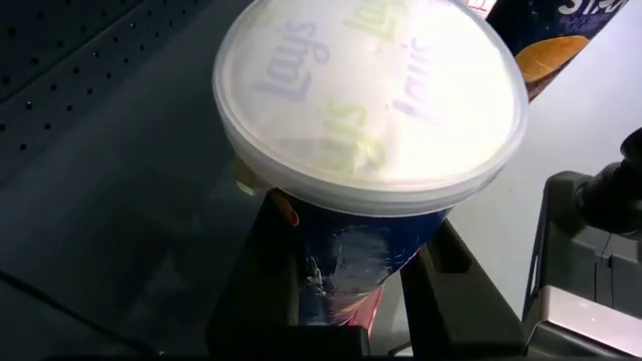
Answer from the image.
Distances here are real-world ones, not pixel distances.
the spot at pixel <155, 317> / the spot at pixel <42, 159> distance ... 17cm
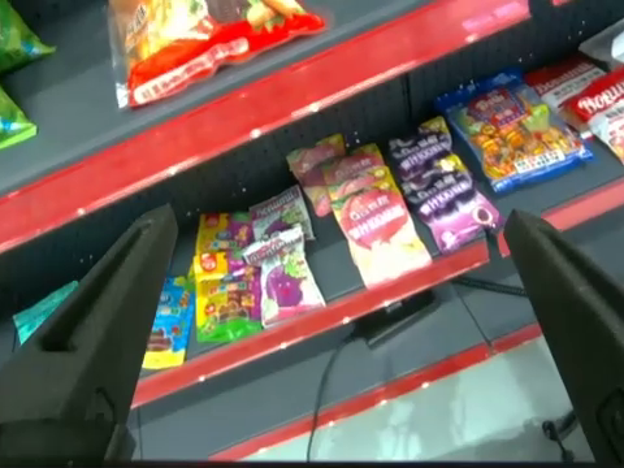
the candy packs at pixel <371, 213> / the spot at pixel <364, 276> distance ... 10cm
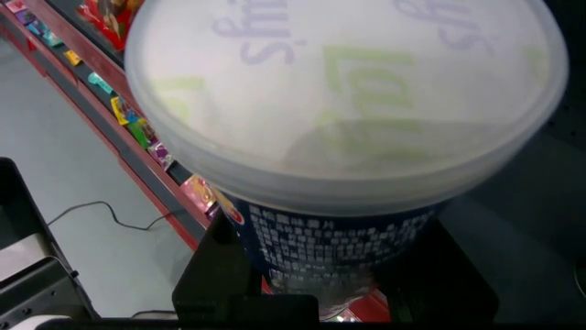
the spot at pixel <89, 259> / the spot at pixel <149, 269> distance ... 27cm
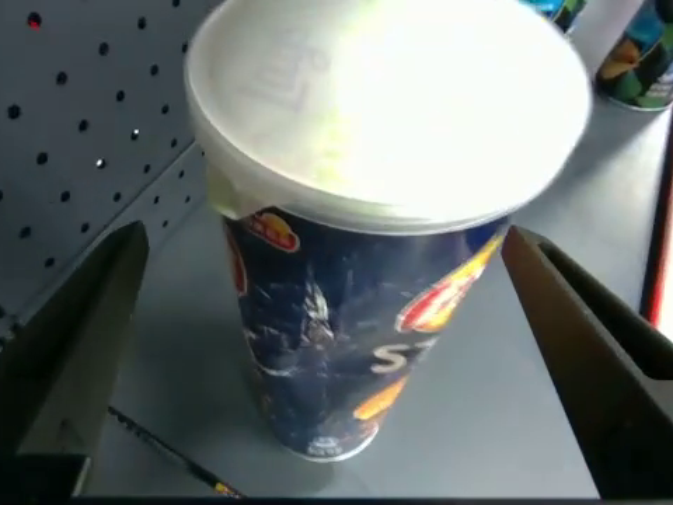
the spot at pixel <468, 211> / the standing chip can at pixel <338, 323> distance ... 4cm
